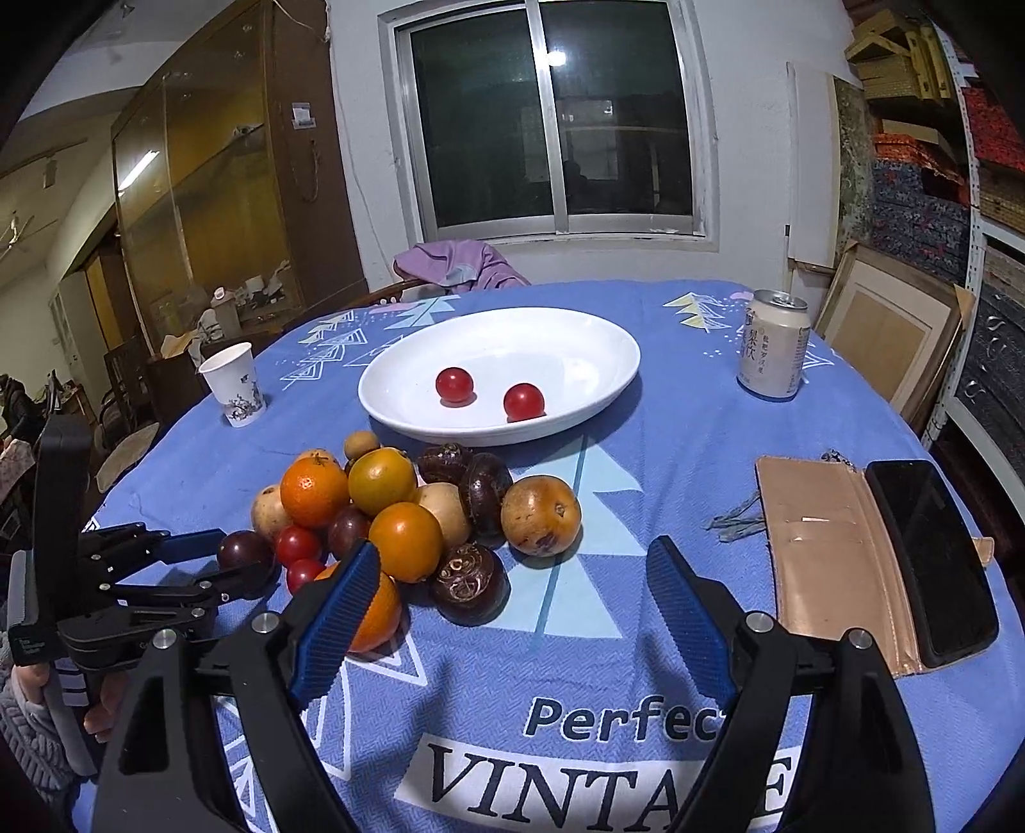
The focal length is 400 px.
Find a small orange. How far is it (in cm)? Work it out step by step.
Location: (407, 539)
Endpoints: (392, 504), (424, 578)
Size in the image = √((424 - 392)² + (578 - 504)²) = 81 px
Real size ≈ 3.8 cm
Depth = focal length × real size / size in the image = 400 × 3.8 / 81 = 18.8 cm
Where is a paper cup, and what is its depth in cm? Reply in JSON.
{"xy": [229, 371], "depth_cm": 34.8}
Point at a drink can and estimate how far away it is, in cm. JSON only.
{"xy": [777, 325], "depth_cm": 26.8}
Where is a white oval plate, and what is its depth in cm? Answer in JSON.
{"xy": [582, 359], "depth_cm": 38.1}
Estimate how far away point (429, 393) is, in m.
0.365
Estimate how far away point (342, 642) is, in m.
0.079
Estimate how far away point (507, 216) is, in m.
1.392
